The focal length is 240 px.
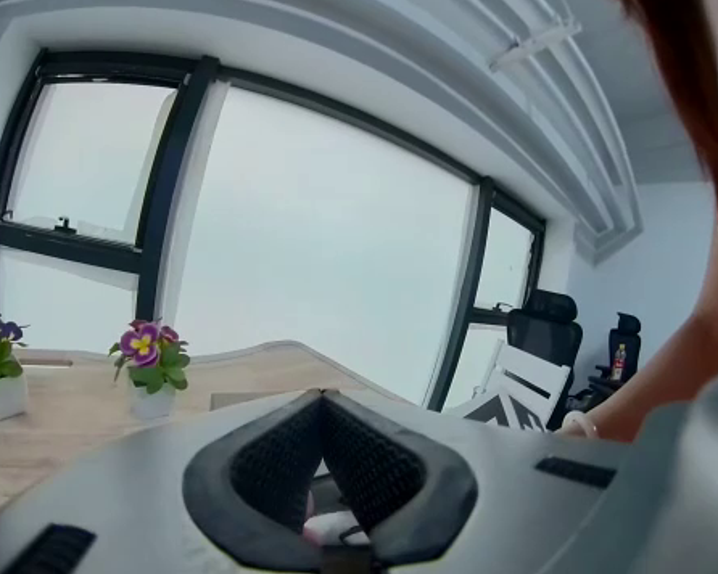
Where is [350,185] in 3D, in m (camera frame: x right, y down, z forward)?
(-0.032, -0.473, 1.082)

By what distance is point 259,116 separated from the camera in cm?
84.2

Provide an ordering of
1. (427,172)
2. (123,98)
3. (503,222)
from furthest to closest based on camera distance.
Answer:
(503,222), (427,172), (123,98)

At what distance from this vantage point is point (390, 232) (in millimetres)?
1223

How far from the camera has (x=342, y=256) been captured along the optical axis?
1.124 metres

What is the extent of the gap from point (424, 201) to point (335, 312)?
766 mm

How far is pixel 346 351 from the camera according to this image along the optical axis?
1.230 meters

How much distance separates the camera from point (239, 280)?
0.930 meters

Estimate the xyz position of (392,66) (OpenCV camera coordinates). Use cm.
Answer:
(16.3, -84.4, 74.7)

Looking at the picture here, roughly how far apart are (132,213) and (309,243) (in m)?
0.758

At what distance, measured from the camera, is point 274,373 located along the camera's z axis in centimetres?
51.9

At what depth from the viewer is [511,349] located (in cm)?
97.2

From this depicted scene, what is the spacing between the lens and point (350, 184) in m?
1.081

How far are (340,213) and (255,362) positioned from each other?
0.775 metres

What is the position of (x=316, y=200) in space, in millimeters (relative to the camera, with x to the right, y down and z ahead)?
(-181, -386, 1021)

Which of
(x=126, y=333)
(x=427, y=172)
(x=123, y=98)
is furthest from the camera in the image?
(x=427, y=172)

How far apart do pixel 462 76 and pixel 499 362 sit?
4.227 ft

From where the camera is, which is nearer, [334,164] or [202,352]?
[202,352]

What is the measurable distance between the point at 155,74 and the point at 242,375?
1195mm

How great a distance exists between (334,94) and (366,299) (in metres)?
0.984

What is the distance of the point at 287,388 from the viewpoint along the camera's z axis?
472 millimetres

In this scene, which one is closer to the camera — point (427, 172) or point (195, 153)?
point (195, 153)

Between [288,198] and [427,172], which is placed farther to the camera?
[427,172]
